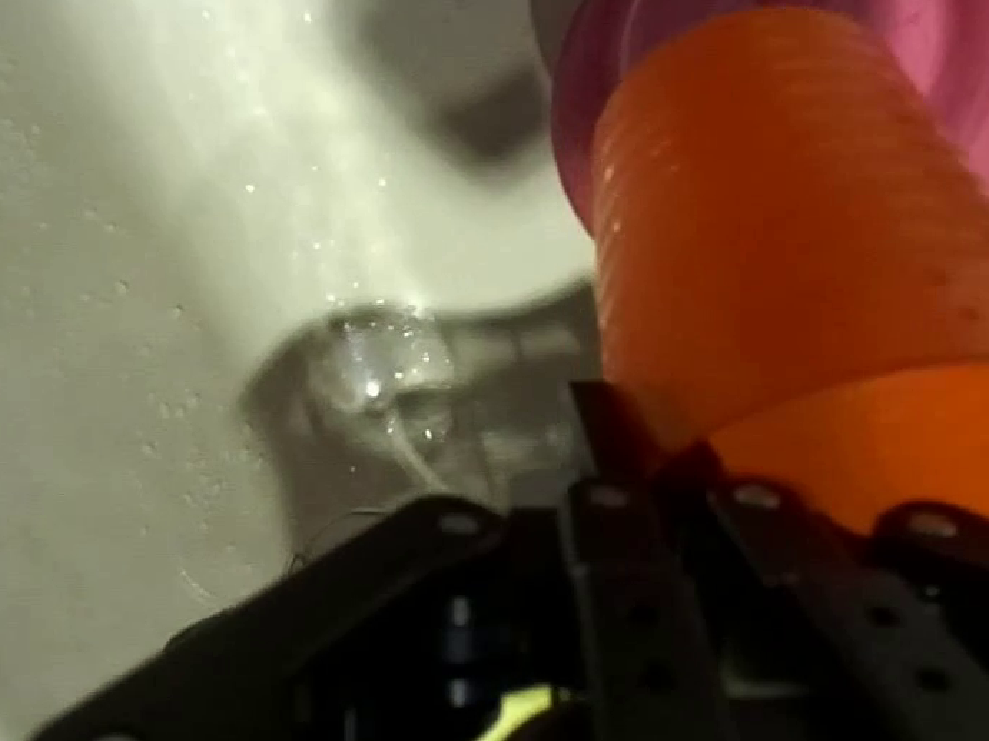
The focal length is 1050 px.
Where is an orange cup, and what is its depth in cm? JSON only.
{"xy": [849, 338], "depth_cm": 13.3}
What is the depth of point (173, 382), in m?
0.324
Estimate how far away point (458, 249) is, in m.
0.347
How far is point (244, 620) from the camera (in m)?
0.103
